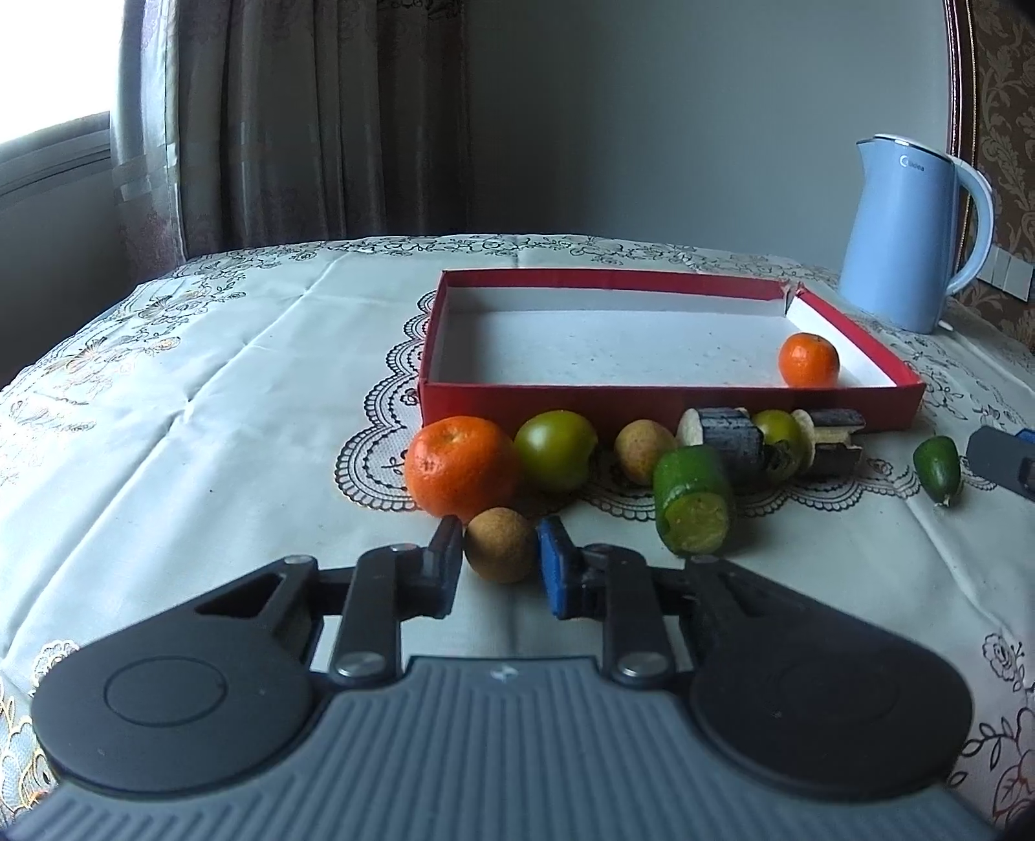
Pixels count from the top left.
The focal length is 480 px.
With the camera turned upside down around its lens axis, which side of the mandarin seen at 461,465 would the pale blue kettle be on, right or left?
Options: left | right
left
For which would a laser rangefinder at the camera measure a shorter light flight time: the small brown fruit seen at 501,544 or the pale blue kettle?
Options: the small brown fruit | the pale blue kettle
the small brown fruit
When the pale blue kettle is spotted before the mandarin seen at 461,465 during a straight side-to-side glance across the photo, toward which side, right or left, is the glance moving?
Options: left | right
left
Were both items moved onto the same ray from the camera without changing their distances, which would be the occluder, the pale blue kettle or the mandarin seen at 461,465?
Options: the mandarin | the pale blue kettle
the mandarin
